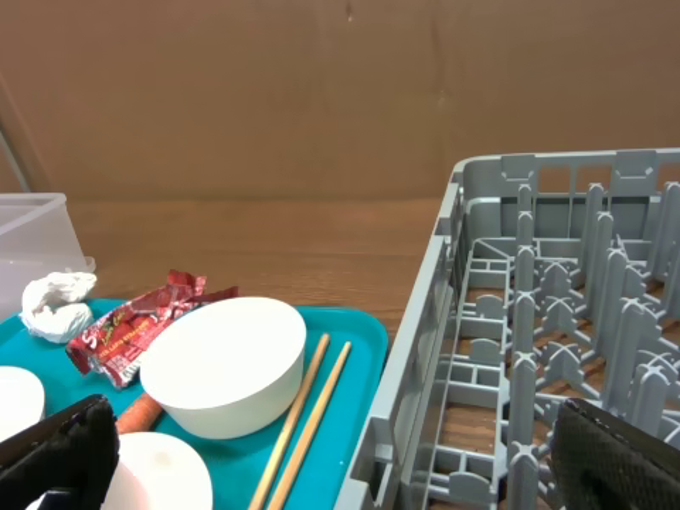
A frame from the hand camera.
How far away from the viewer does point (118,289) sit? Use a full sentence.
In this image, the depth of point (118,289) is roughly 21.2 inches.
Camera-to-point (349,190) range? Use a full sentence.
Along the camera's viewing axis, point (349,190) is 26.4 inches out.
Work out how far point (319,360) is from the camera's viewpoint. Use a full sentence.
The scene depth at point (319,360) is 14.4 inches.
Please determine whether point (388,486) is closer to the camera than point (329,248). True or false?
True
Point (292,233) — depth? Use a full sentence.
The scene depth at point (292,233) is 23.8 inches.
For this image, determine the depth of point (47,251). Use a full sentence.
The estimated depth of point (47,251) from the camera is 20.7 inches.
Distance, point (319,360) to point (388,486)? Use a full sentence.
Point (319,360) and point (388,486) sit about 7.2 inches from each other.
